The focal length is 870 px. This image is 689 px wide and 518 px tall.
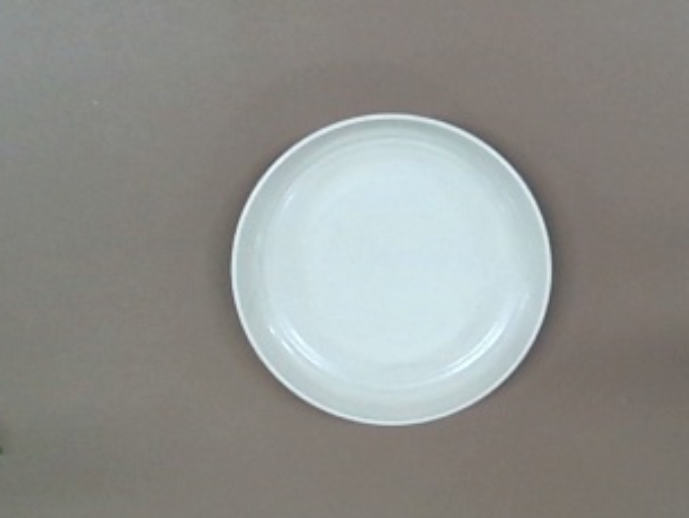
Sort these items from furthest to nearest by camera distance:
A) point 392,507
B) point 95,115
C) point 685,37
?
1. point 392,507
2. point 95,115
3. point 685,37

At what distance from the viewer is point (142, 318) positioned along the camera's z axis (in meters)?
0.588

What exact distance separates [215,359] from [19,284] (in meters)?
0.134

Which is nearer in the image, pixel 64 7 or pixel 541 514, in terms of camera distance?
pixel 64 7

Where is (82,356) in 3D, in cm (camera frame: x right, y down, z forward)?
(-17.1, 6.4, 59.7)

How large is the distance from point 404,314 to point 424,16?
18.9 centimetres

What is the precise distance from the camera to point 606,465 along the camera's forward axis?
581 mm

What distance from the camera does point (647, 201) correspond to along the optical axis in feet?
1.777

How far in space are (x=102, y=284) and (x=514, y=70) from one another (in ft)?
0.977

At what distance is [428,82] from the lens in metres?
0.539

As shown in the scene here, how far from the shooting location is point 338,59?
0.541 m

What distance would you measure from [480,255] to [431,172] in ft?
0.205

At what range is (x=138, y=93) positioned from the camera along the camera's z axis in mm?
556

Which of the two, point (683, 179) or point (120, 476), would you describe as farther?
point (120, 476)

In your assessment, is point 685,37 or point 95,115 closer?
point 685,37

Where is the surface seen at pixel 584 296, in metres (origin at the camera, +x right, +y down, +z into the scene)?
(0.157, 0.024, 0.558)

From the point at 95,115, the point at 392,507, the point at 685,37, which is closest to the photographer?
the point at 685,37

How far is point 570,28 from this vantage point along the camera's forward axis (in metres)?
0.524

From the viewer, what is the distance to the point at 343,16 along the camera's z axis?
21.06 inches

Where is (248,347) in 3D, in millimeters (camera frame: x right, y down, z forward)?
(-61, 58, 586)

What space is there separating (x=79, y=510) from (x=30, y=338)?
0.409 feet

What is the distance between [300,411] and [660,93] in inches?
12.32

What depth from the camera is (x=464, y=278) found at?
55.9 cm
